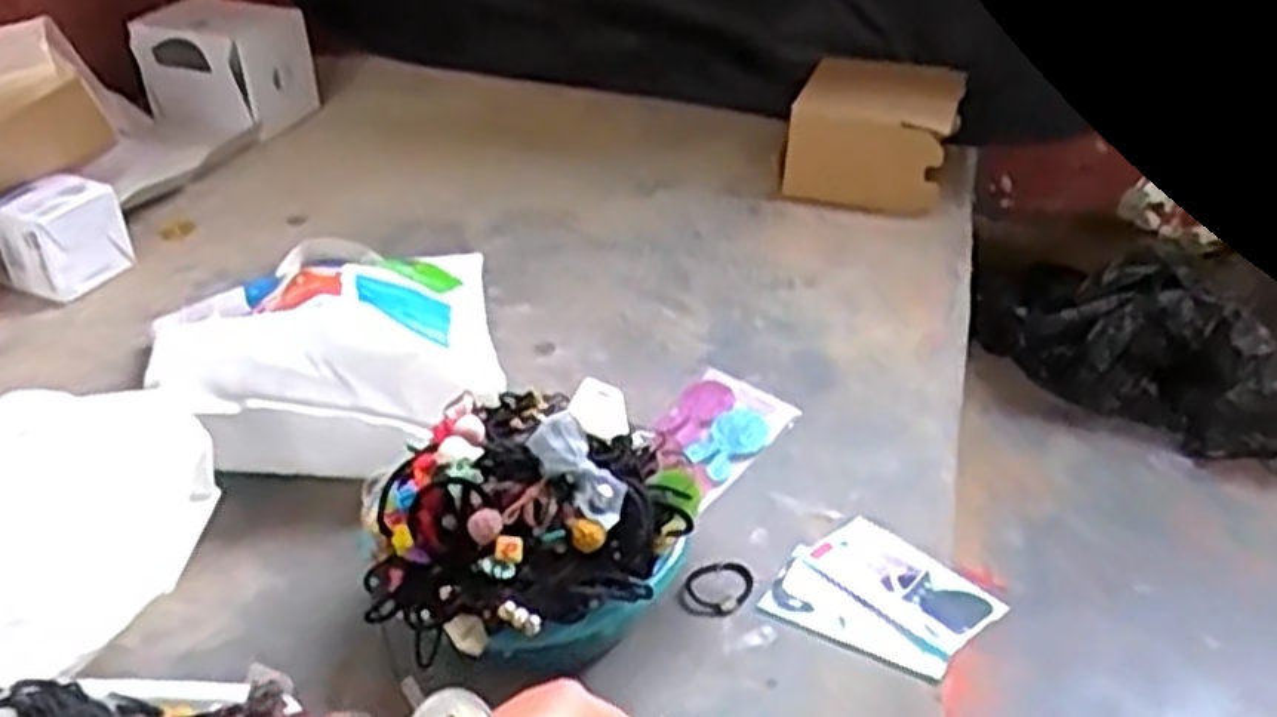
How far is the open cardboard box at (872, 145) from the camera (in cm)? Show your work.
Edges: (794, 101), (960, 127)
Actual size ≈ 20.3 cm
Apparent size = √((960 − 794)² + (127 − 101)²) = 168 px
Focal length ≈ 1130 px
Depth = focal length × actual size / apparent size = 1130 × 20.3 / 168 = 136.5 cm
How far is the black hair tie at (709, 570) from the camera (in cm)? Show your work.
Edges: (682, 587), (754, 587)
Actual size ≈ 5.3 cm
Apparent size = 754 − 682 = 72 px
Depth = focal length × actual size / apparent size = 1130 × 5.3 / 72 = 83.2 cm
